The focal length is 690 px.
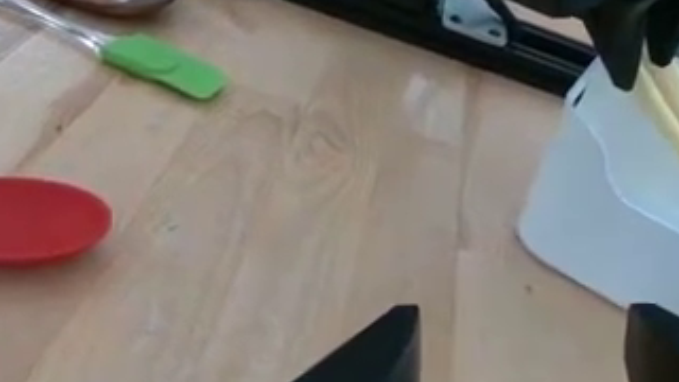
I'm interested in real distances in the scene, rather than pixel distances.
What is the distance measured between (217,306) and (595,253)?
0.17 metres

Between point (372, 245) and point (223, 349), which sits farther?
point (372, 245)

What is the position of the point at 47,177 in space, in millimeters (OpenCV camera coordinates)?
(-118, -5, 306)

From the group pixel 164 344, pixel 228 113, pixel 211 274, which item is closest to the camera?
pixel 164 344

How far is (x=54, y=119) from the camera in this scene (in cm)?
33.5

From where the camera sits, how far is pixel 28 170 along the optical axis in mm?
305

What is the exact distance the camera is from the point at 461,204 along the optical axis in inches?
14.29

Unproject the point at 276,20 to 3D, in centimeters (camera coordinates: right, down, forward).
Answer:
(-3.9, -11.3, 47.1)

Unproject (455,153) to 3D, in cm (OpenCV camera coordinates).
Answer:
(6.9, -2.2, 40.1)

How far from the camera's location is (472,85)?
0.47m

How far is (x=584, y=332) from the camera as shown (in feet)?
1.01

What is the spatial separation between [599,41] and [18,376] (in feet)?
0.89

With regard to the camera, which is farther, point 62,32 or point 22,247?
point 62,32

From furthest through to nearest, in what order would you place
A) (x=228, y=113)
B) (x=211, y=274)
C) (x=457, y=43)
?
(x=457, y=43) > (x=228, y=113) > (x=211, y=274)

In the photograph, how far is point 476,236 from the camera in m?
0.34

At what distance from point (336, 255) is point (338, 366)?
0.23 meters

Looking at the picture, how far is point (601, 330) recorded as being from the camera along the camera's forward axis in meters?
0.31

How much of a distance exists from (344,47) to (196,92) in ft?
0.43

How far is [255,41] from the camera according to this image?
0.44 meters

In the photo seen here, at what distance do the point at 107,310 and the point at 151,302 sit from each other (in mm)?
15

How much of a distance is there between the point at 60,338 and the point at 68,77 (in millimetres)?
162

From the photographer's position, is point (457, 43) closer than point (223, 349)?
No

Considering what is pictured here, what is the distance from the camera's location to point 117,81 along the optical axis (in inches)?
14.60
